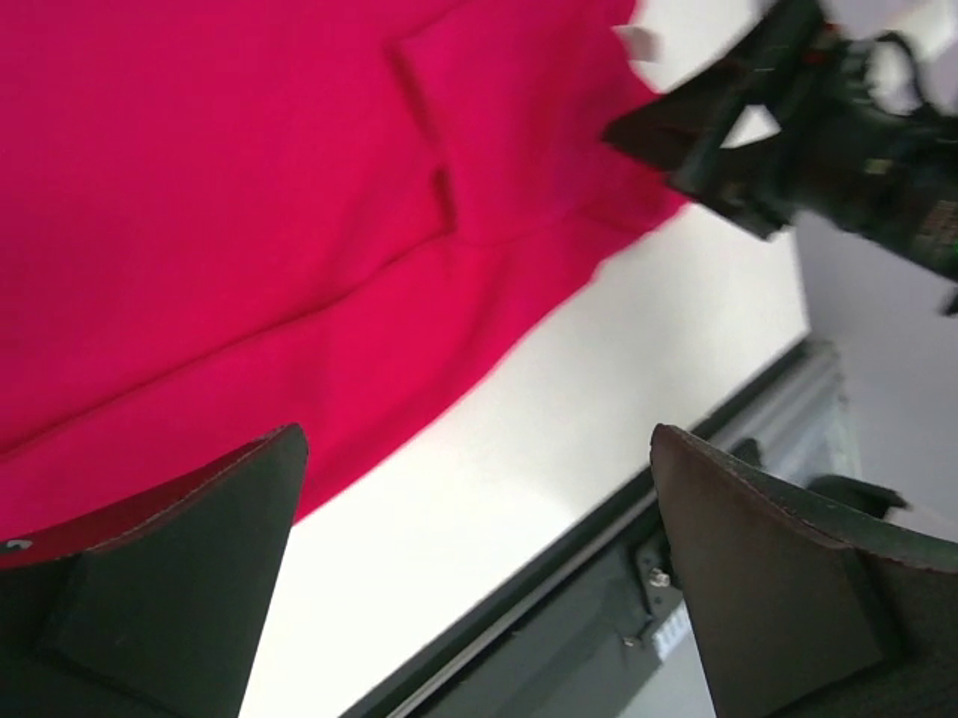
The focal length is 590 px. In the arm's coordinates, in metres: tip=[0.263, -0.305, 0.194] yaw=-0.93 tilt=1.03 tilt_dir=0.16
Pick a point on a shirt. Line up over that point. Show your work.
Shirt: at (223, 210)
Where the gripper would land: (265, 398)
Gap right in the image: about -0.019 m
Gap up in the image: about 0.089 m
Image right, in the arm's axes = (cos(yaw), sin(yaw)) = (cos(-0.93), sin(-0.93)) = (0.598, -0.802)
Image up, in the arm's axes = (-sin(yaw), cos(yaw)) = (0.802, 0.598)
Move = gap right * image right + gap up * image up = -0.019 * (0.598, -0.802) + 0.089 * (0.802, 0.598) = (0.060, 0.068) m
Target = tip + move = (0.263, -0.305) + (0.060, 0.068) = (0.323, -0.237) m
Length of the move = sqrt(0.060^2 + 0.068^2) = 0.091 m
Lined up already (within 0.02 m)? 0.091 >= 0.02, so no
